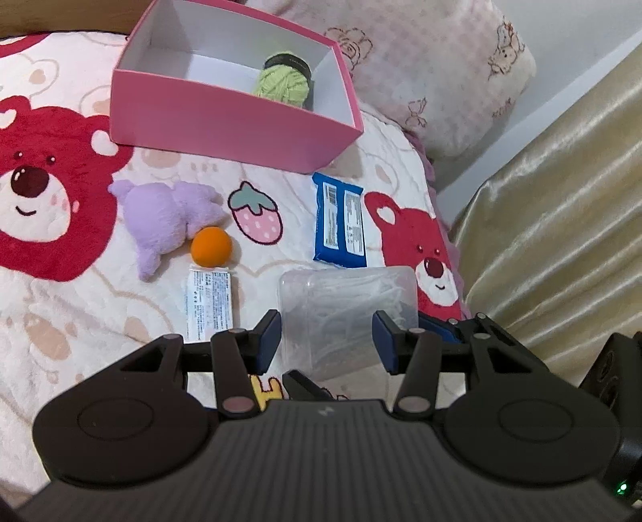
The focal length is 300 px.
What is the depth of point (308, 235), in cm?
37.9
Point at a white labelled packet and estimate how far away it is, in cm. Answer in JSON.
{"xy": [210, 301], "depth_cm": 26.0}
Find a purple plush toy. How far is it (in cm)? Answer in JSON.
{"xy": [168, 217], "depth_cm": 25.3}
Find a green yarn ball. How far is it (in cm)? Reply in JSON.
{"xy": [281, 82], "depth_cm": 35.9}
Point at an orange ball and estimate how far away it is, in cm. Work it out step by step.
Location: (211, 247)
Edges: (211, 226), (211, 268)
Span in the image = 268 − 226 = 42 px
Physical span ≈ 4.0 cm
Distance from the camera = focal length × physical span / span in the image = 300 × 4.0 / 42 = 28.6 cm
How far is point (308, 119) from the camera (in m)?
0.30
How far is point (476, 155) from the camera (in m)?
0.94
